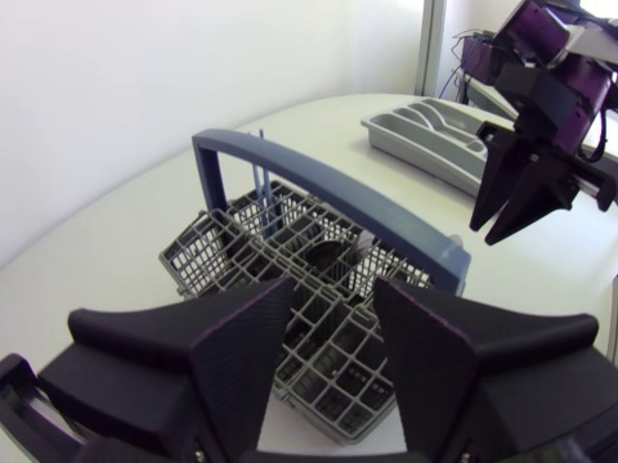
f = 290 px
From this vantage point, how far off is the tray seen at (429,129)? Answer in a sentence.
It's roughly 535mm from the lens.
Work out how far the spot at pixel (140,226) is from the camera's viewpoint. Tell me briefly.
Close to 445mm.
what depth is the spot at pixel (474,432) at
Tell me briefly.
Around 37mm.
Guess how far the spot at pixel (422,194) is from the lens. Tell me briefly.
469mm or so.
